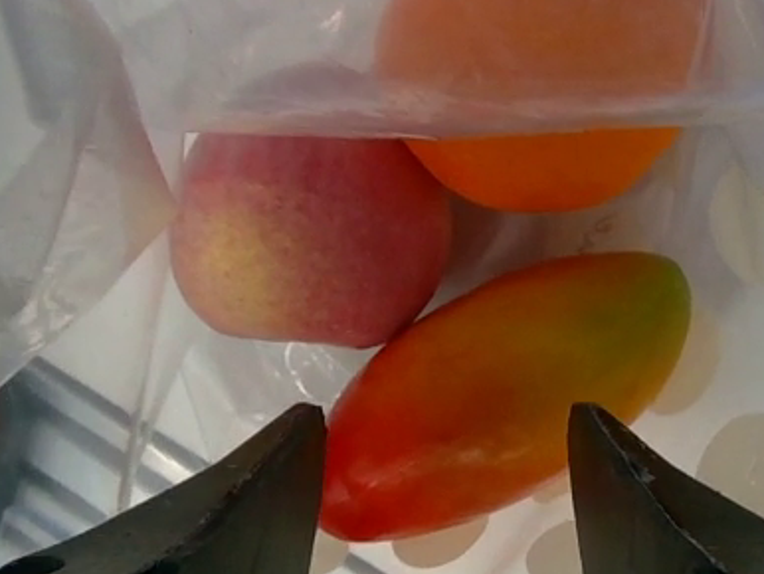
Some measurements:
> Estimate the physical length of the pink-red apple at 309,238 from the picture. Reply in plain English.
Based on the photo, the length of the pink-red apple at 309,238 is estimated at 6.8 cm.
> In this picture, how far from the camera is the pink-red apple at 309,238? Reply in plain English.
The range from the camera to the pink-red apple at 309,238 is 17.7 cm.
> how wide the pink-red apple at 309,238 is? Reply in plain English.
The breadth of the pink-red apple at 309,238 is about 4.8 cm.
